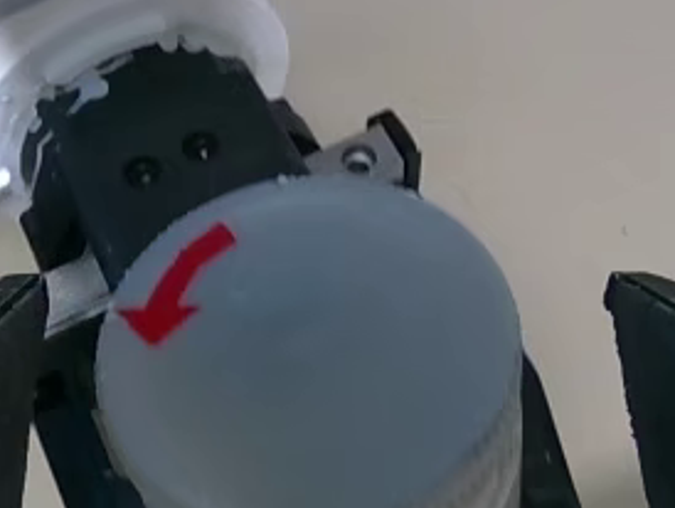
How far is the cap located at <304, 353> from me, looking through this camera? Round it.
12 cm from the camera.
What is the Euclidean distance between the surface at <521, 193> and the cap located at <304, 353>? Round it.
Approximately 24 cm.
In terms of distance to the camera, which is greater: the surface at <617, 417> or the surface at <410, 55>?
The surface at <410, 55> is the more distant one.
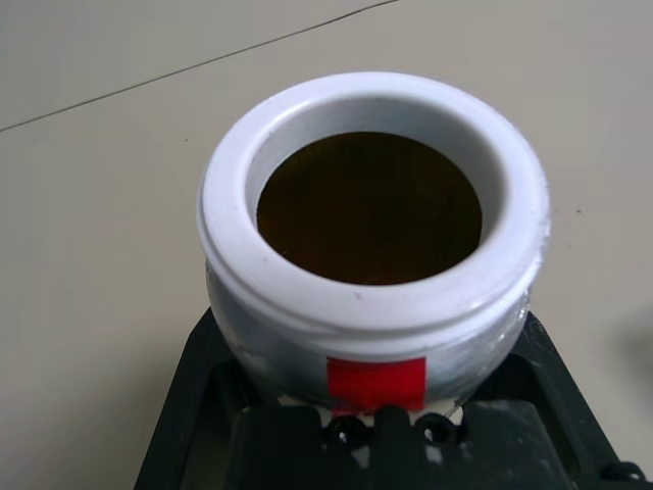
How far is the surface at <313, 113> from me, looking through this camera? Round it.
8 cm from the camera.
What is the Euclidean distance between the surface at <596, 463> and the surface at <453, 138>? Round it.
Approximately 6 cm.
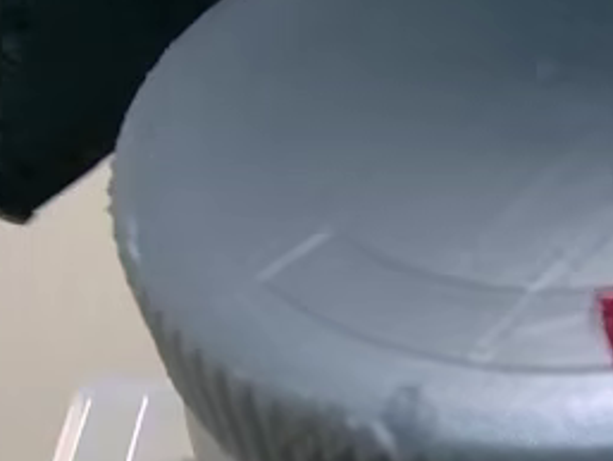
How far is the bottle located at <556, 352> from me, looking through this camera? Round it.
5 cm from the camera.
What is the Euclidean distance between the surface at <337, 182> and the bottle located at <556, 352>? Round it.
Approximately 2 cm.
